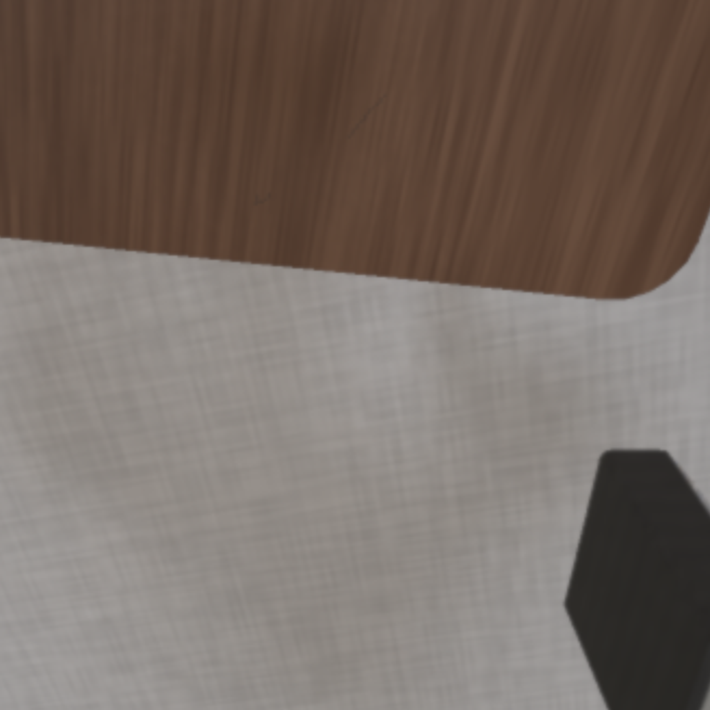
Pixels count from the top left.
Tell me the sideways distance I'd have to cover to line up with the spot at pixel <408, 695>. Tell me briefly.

For the spot at pixel <408, 695>: 0.051 m to the right.

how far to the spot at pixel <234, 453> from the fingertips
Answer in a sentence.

I'd put it at 0.140 m.

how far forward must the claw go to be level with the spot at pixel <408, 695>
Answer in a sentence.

I'd say 0.117 m.

